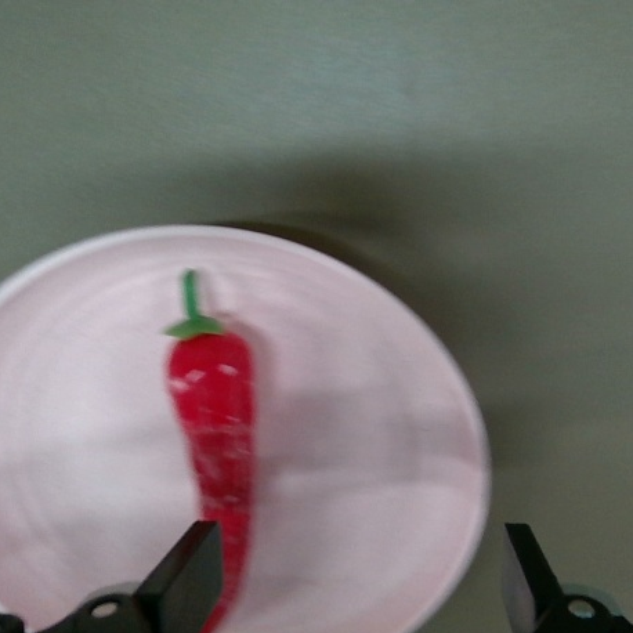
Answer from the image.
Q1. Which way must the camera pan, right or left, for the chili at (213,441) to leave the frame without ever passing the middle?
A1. Right.

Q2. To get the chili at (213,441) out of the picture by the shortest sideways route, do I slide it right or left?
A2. Left.

